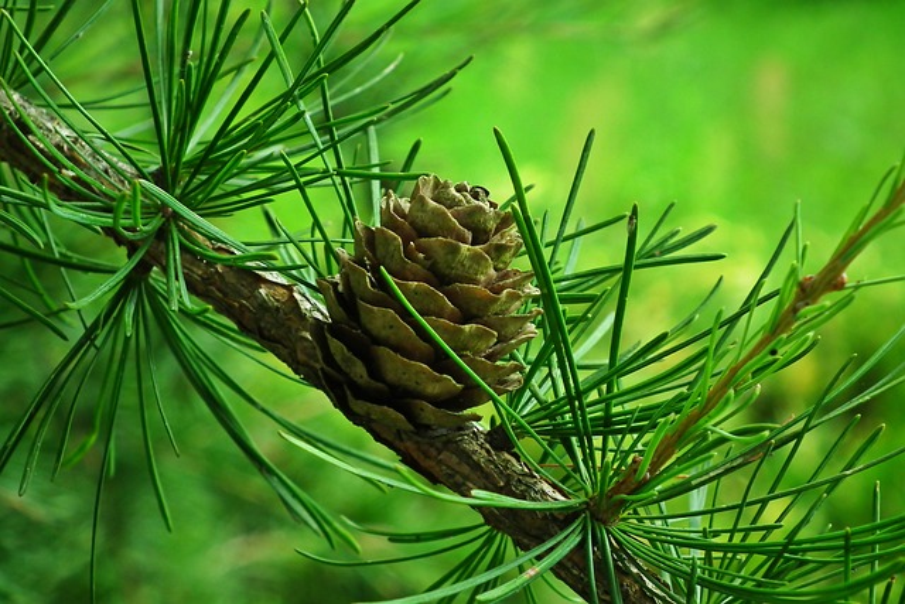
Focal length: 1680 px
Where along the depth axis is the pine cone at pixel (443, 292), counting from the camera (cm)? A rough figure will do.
Roughly 19 centimetres.
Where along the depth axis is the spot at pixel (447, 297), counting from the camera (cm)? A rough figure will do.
Roughly 19 centimetres.
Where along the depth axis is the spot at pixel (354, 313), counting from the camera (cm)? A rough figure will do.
Roughly 19 centimetres.
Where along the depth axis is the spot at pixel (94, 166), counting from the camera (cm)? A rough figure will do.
Roughly 20 centimetres.
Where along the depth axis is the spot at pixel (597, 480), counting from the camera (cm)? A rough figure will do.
Roughly 20 centimetres.
